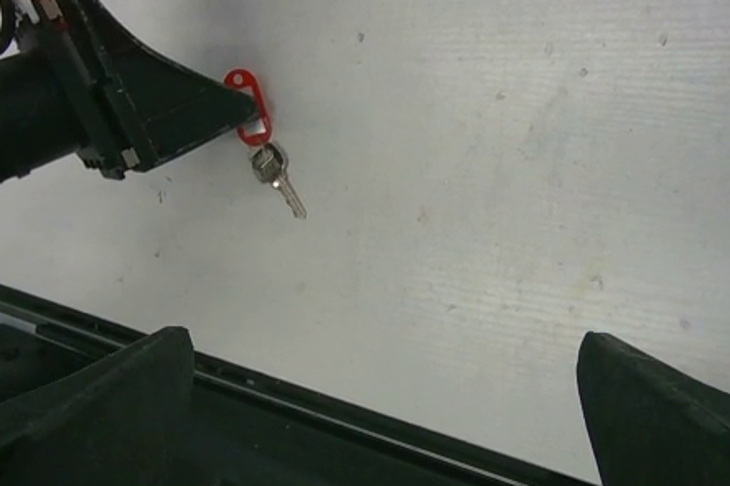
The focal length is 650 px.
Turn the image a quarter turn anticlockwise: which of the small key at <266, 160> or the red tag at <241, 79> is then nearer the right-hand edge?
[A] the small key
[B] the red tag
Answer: [A]
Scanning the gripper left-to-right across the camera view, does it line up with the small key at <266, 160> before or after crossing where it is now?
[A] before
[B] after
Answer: [A]
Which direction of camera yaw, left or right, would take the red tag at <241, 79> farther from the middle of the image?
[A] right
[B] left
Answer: [A]
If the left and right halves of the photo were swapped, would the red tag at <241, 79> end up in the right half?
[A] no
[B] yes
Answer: [B]
